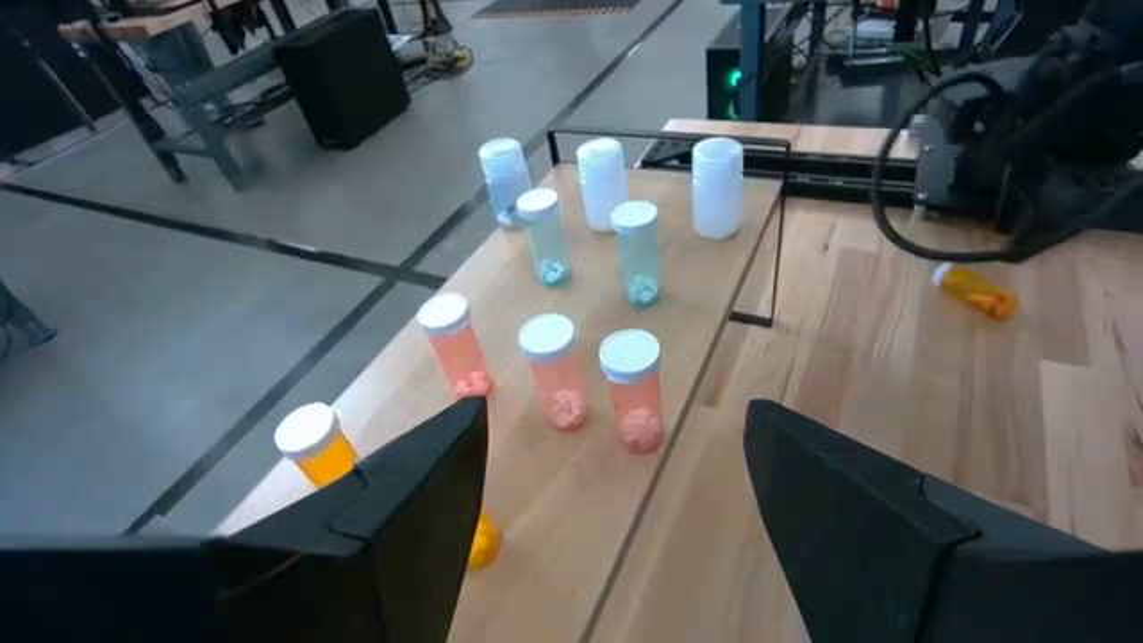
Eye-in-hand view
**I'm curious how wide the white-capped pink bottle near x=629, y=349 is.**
Around 2.1 cm across.

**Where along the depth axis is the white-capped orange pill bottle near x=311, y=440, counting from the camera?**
Depth: 24.5 cm.

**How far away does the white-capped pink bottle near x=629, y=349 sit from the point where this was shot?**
Depth: 25.0 cm.

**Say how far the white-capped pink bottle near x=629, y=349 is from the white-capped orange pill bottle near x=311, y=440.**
The distance is about 14.1 cm.

